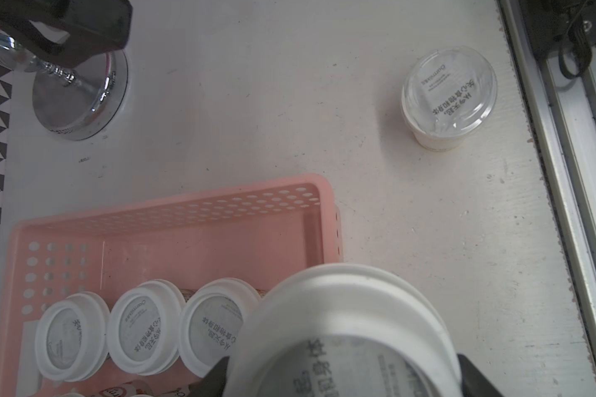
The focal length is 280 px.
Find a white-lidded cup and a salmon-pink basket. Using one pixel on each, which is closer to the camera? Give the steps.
White-lidded cup: pixel (449, 94), depth ≈ 22.2 cm
Salmon-pink basket: pixel (254, 233), depth ≈ 30.5 cm
Depths: 22.2 < 30.5
Closer: white-lidded cup
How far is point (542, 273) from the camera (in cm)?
23.6
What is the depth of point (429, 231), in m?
0.262
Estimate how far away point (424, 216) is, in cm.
26.5
